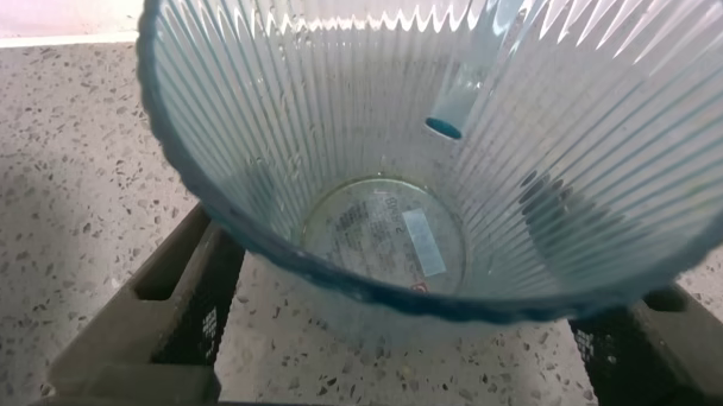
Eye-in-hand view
The spot at pixel 288,334 is how far from the camera? Report lengths in cm. Digits only.
=> 13.7
What depth does the camera see the spot at pixel 201,271 at? Report lengths in cm. Digits only.
=> 8.3
How far is the spot at pixel 366,216 from where the picture was taken? Report lengths in cm. Digits only.
=> 16.1
